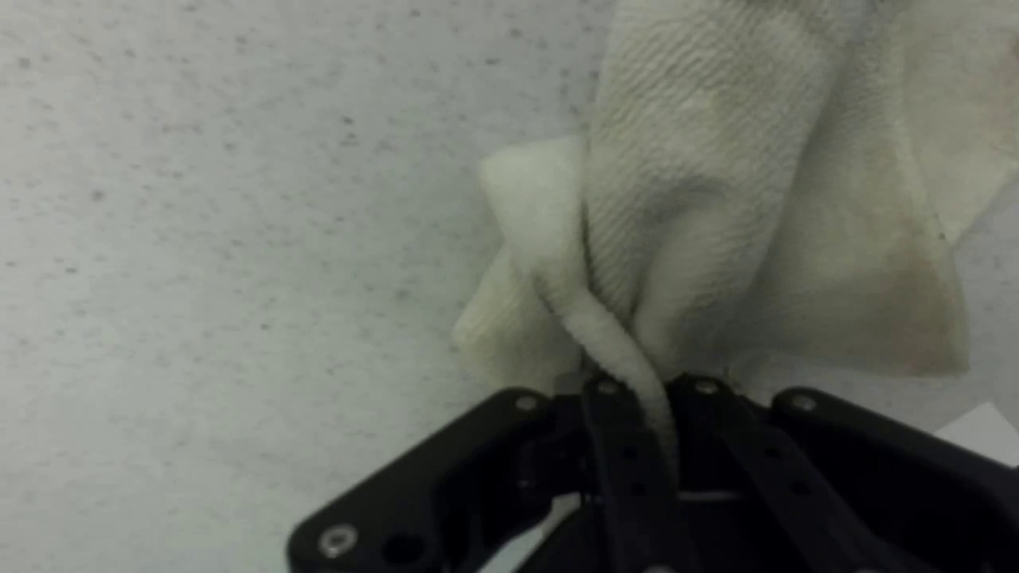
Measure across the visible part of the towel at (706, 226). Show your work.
Real span ≈ 13.1 cm
Opposite edges: (499, 226), (969, 226)
Apparent span = 969 − 499 = 470 px
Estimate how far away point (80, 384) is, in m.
0.190
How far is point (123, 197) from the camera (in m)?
0.159
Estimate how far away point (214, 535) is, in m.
0.229
